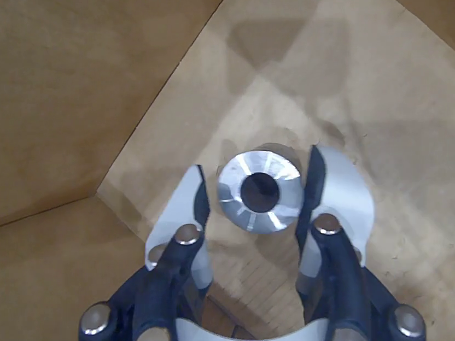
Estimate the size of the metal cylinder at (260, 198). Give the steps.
Real size ≈ 3.9 cm
Endpoints: (254, 149), (265, 233)
Size in the image = √((265 − 254)² + (233 − 149)²) = 85 px
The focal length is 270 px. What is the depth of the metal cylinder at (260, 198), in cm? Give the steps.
Depth = focal length × real size ÷ size in the image = 270 × 3.9 ÷ 85 = 12.4 cm
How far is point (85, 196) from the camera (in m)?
0.179
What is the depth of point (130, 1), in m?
0.100
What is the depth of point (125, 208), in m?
0.185
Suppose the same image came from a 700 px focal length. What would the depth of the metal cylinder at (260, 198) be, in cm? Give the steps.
Depth = focal length × real size ÷ size in the image = 700 × 3.9 ÷ 85 = 32.1 cm
